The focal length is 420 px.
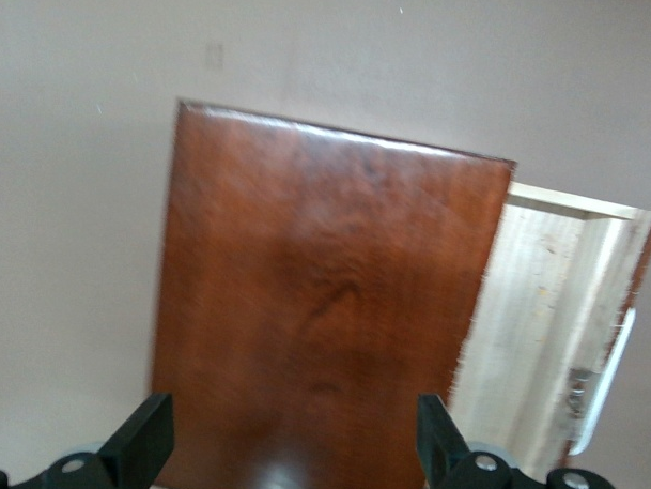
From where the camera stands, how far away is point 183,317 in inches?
13.49

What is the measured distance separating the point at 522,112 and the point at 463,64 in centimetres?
8.9

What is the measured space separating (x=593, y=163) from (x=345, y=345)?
384mm

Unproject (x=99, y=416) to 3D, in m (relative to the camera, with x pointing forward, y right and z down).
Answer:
(0.609, -0.338, 0.258)

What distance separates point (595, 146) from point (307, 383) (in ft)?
1.41

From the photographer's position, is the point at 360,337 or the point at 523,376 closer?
the point at 360,337

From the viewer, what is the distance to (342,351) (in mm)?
336

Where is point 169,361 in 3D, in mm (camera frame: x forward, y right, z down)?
(352, -134, 100)

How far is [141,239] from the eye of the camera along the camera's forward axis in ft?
1.82

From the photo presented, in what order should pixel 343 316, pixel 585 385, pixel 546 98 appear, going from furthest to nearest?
pixel 546 98, pixel 585 385, pixel 343 316

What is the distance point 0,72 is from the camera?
53.1 cm

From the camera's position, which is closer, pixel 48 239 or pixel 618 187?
pixel 618 187

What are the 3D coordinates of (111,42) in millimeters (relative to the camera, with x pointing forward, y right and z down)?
(513, -266, -251)

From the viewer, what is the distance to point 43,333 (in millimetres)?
592

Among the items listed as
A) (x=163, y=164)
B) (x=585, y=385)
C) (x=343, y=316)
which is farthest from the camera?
(x=163, y=164)

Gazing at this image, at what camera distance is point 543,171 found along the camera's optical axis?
0.50m

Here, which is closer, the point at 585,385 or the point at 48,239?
the point at 585,385

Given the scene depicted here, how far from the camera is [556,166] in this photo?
1.627ft

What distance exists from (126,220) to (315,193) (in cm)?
35.2

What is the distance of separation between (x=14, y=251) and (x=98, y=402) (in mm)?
248

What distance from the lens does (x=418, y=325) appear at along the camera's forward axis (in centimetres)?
32.7

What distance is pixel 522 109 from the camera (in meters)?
0.49

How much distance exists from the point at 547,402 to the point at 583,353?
0.06 meters
